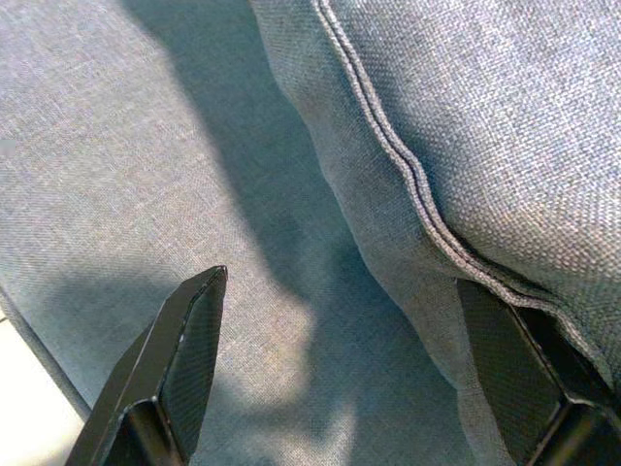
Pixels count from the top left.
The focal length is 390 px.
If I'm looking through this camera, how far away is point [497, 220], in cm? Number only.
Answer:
7.8
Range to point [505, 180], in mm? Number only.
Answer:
78
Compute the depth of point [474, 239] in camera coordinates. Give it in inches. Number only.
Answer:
3.3
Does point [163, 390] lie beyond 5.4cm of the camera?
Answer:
yes
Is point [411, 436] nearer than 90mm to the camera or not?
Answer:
no
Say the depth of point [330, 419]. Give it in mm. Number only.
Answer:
176
